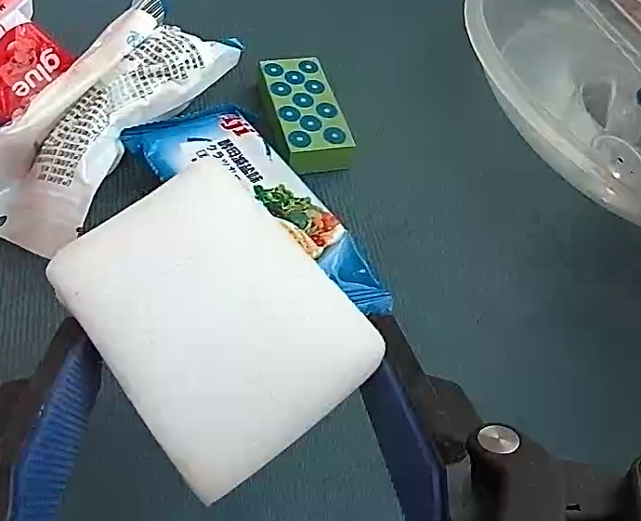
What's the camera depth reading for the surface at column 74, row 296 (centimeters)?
10.1 cm
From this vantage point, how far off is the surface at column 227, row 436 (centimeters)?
9.6 cm
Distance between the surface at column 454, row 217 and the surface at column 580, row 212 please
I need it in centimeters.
6.8 cm
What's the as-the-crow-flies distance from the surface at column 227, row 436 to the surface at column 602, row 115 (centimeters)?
29.2 cm
